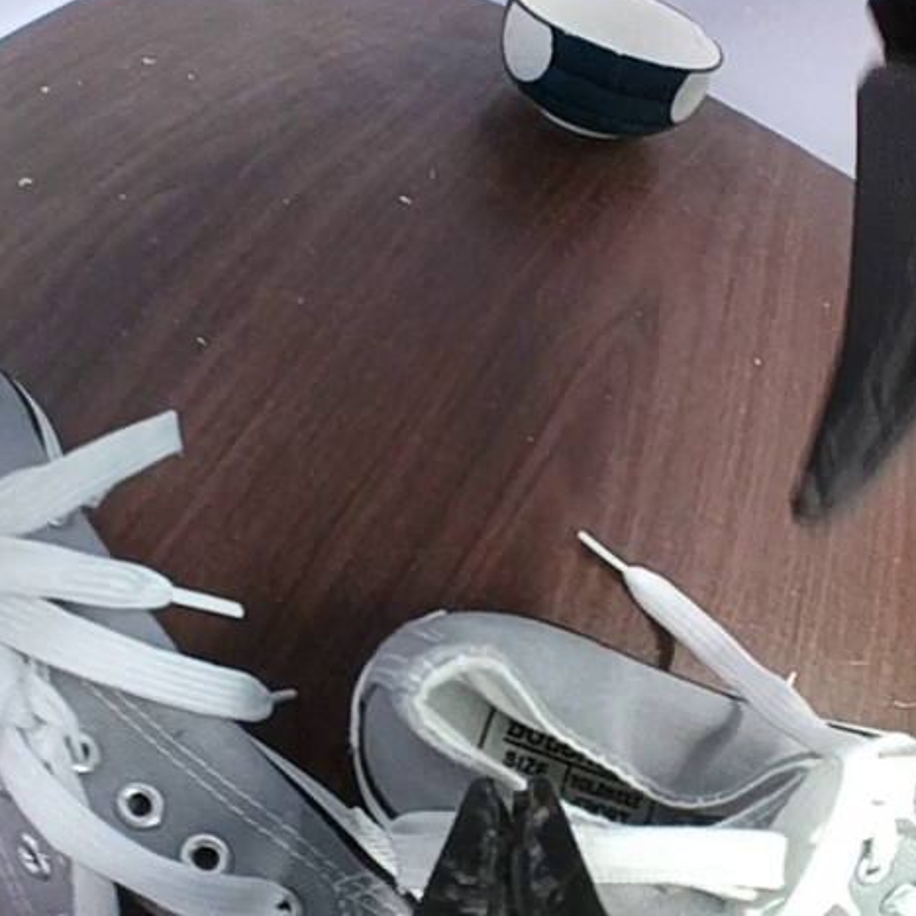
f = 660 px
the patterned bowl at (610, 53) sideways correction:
4 centimetres to the right
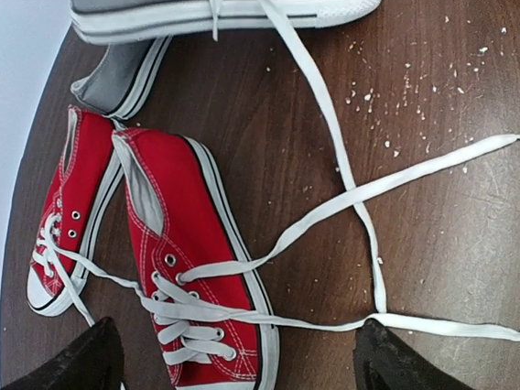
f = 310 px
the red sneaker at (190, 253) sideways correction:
3 centimetres to the left
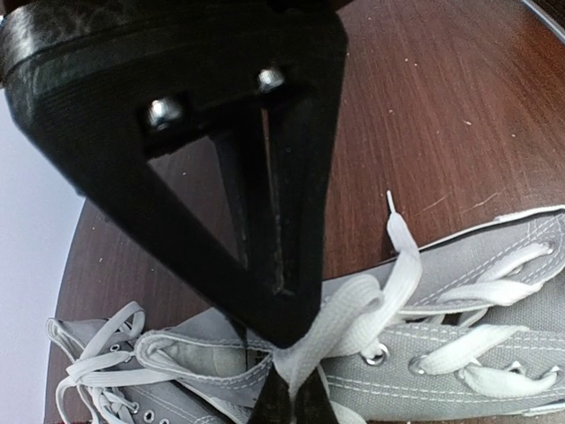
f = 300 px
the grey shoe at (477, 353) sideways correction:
6 centimetres to the right
